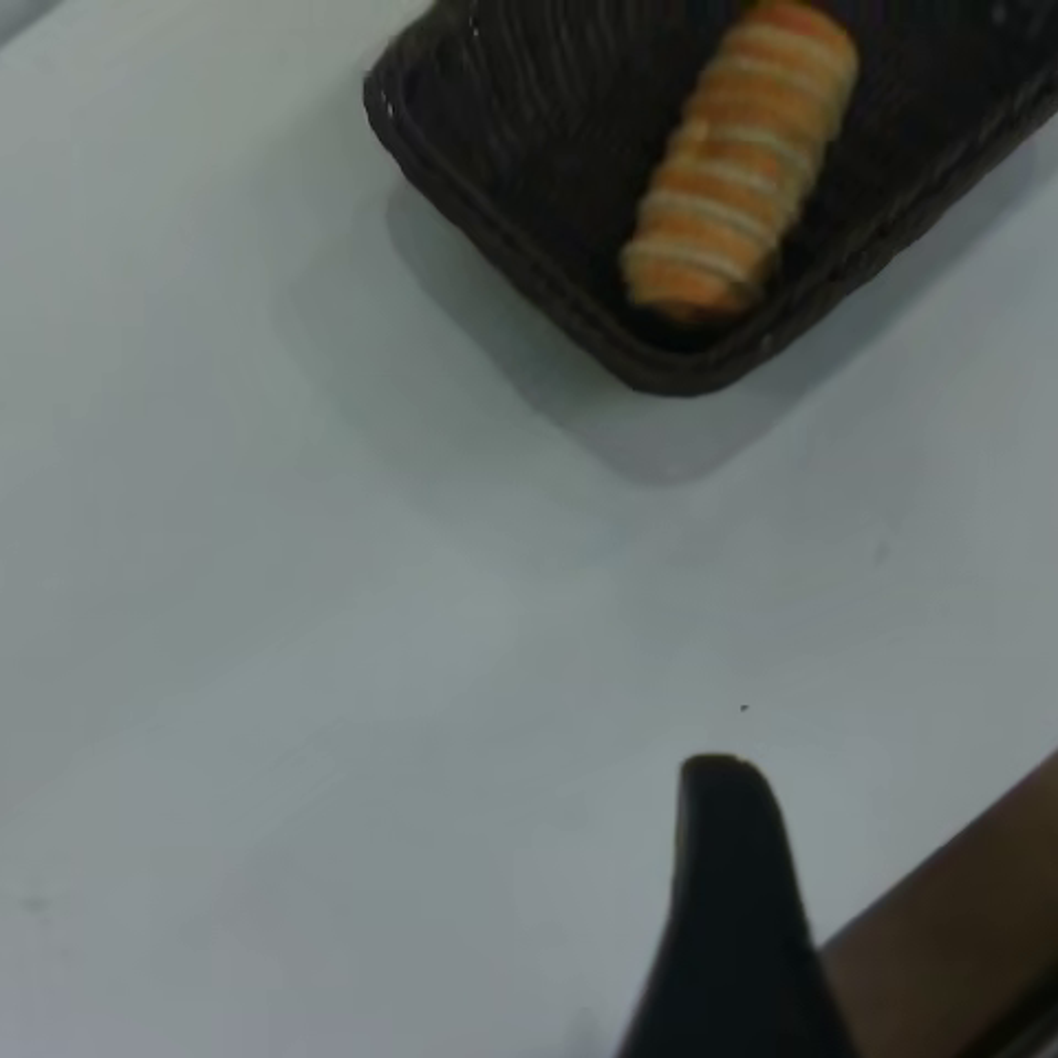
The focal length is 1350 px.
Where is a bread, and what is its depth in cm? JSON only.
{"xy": [737, 157], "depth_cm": 54.3}
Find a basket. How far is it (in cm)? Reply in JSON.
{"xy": [516, 157], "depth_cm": 60.2}
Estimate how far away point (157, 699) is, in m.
0.566
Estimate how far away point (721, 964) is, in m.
0.091
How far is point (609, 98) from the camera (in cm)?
61.0
